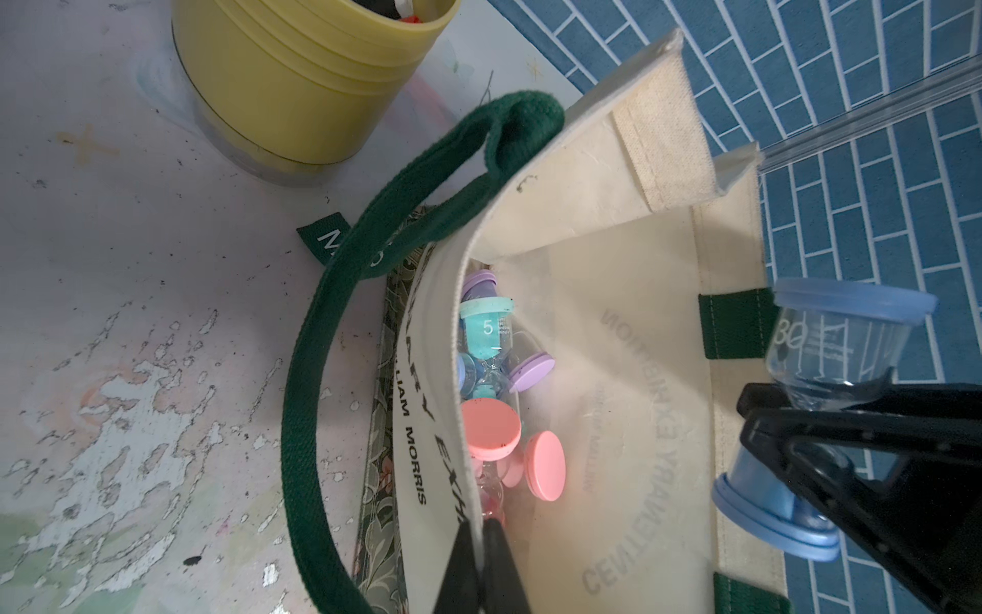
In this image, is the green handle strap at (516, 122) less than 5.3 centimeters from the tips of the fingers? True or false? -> false
